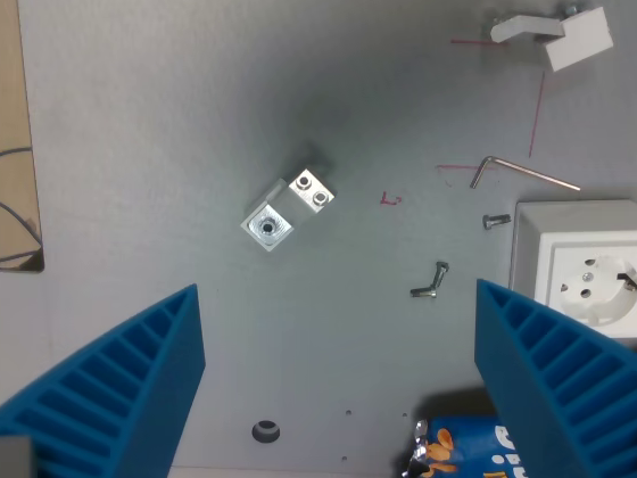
Is a grey metal table plate in the frame? Write 1 for yes and 0 for no. 1
Estimate depth: the white square wall socket. 31.7 cm
How far is pixel column 446, row 60 from me, looking through this camera? 30.9 cm
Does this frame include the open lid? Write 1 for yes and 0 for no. 0
Where along the depth axis is the short dark bolt near column 495, row 220, counting from the camera? 33.8 cm
Find the thin steel hex key and give the pixel. column 543, row 176
